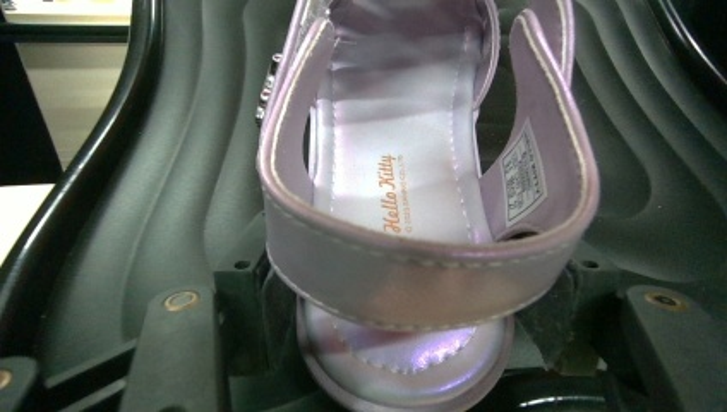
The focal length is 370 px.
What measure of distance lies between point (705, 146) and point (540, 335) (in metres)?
0.14

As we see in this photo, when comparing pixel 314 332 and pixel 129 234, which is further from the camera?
pixel 129 234

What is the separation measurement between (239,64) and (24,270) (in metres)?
0.12

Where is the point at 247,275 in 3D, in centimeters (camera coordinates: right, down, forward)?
(-2.1, 1.2, 6.6)

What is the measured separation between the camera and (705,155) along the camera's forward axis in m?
0.15

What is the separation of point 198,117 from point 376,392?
0.430 ft

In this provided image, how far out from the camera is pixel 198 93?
0.524 feet

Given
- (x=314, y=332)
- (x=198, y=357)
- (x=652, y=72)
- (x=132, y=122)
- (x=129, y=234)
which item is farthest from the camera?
(x=652, y=72)

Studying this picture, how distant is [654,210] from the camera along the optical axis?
0.14 metres

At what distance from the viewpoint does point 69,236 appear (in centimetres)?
11.5

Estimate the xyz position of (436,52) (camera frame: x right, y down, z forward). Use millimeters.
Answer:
(25, -52, 126)

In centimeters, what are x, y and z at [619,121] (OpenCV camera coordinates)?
(11.5, -3.8, 16.7)

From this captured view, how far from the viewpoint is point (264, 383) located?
0.262ft

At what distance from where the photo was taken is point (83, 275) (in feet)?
0.37

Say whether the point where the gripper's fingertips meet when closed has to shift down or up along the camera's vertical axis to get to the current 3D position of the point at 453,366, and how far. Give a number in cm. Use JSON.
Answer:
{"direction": "down", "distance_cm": 2.3}

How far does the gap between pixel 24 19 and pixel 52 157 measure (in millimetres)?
313

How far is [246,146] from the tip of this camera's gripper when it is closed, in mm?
70

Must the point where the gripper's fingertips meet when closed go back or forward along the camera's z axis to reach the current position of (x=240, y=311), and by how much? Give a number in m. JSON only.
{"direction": "back", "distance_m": 0.045}

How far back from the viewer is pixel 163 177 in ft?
0.44

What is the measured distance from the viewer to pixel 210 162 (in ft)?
0.46

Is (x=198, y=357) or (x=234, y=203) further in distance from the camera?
(x=234, y=203)

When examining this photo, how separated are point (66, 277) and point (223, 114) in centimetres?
8.0

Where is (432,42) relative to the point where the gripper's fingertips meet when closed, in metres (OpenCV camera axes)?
(0.014, -0.063, 0.013)

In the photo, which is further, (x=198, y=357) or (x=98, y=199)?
(x=98, y=199)

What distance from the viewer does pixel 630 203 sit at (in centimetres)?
14.2

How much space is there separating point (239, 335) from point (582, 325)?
6.4cm

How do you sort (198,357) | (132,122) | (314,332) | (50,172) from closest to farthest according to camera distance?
(198,357)
(314,332)
(132,122)
(50,172)
